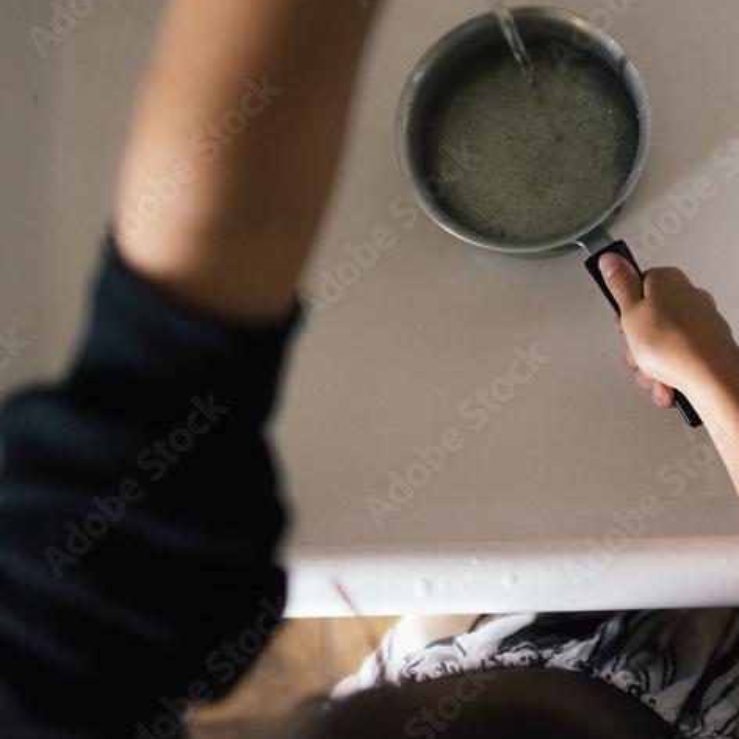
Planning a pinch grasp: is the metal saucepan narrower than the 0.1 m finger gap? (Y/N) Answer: N
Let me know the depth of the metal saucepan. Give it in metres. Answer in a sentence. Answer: The metal saucepan sits about 0.654 m away.
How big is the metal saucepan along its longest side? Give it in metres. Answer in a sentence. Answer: It's about 0.267 m long.
